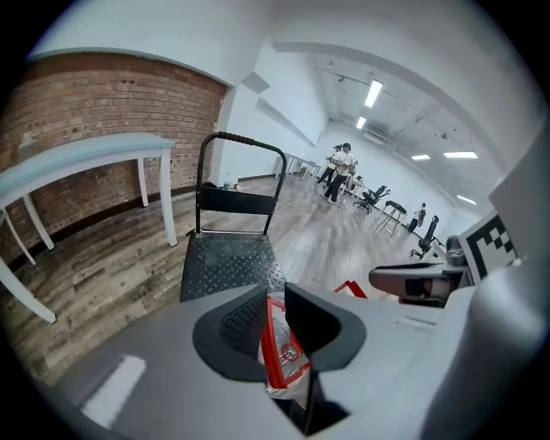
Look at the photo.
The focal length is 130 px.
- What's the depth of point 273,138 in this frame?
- About 2481mm.
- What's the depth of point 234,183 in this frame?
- About 1876mm.
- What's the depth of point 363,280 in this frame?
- About 1135mm.
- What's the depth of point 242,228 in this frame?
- About 1280mm.
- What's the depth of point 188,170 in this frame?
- About 1350mm.
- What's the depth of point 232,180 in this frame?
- About 1824mm.
